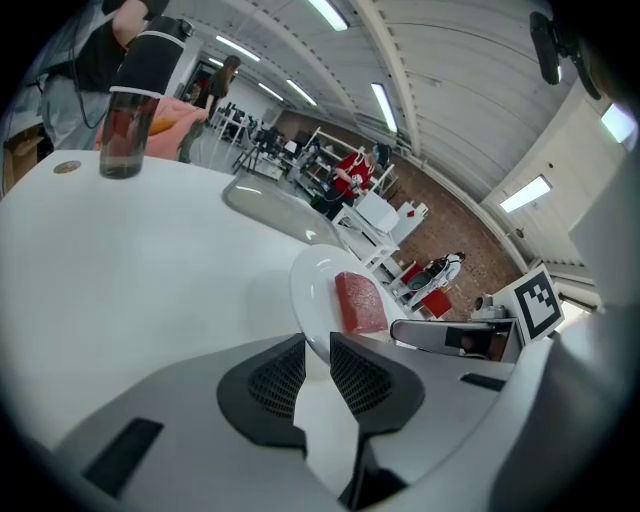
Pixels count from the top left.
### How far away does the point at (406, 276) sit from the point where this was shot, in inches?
113.0 in.

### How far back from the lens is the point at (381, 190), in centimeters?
348.0 cm.

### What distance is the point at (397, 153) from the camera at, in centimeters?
313.8 cm.

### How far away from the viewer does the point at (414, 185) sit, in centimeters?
311.6 cm.

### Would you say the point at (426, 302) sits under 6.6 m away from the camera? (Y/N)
Y.

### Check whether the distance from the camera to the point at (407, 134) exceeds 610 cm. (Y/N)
N.

